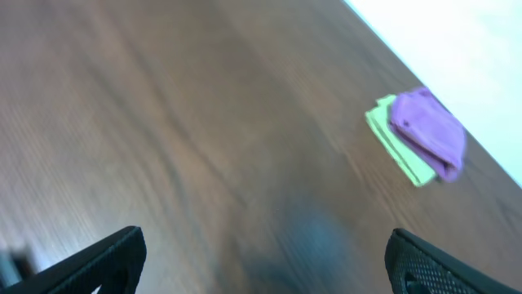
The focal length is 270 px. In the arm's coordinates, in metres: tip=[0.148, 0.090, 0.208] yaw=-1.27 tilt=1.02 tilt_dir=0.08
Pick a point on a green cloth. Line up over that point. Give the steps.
Green cloth: pixel (421, 174)
Where the gripper would land: (190, 279)
Error right in the picture ≈ 0.349 m
Error up in the picture ≈ 0.163 m
Picture right, in the arm's axes = (cos(yaw), sin(yaw)) = (cos(-1.27), sin(-1.27)) = (0.296, -0.955)
Picture up, in the arm's axes = (-sin(yaw), cos(yaw)) = (0.955, 0.296)
Move = error right · picture right + error up · picture up = 0.349 · (0.296, -0.955) + 0.163 · (0.955, 0.296) = (0.259, -0.285) m
Goal = tip + move = (0.148, 0.090) + (0.259, -0.285) = (0.407, -0.195) m
Length of the move = √(0.259² + (-0.285)²) = 0.385 m
Lined up before the move (within 0.02 m)? 0.385 ≥ 0.02, so no
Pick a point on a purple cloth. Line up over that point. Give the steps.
Purple cloth: pixel (425, 126)
Where the gripper would land: (190, 279)
Error right in the picture ≈ 0.326 m
Error up in the picture ≈ 0.221 m
Picture right, in the arm's axes = (cos(yaw), sin(yaw)) = (cos(-1.27), sin(-1.27)) = (0.296, -0.955)
Picture up, in the arm's axes = (-sin(yaw), cos(yaw)) = (0.955, 0.296)
Move = error right · picture right + error up · picture up = 0.326 · (0.296, -0.955) + 0.221 · (0.955, 0.296) = (0.308, -0.246) m
Goal = tip + move = (0.148, 0.090) + (0.308, -0.246) = (0.456, -0.156) m
Length of the move = √(0.308² + (-0.246)²) = 0.394 m
Lined up before the move (within 0.02 m)? 0.394 ≥ 0.02, so no
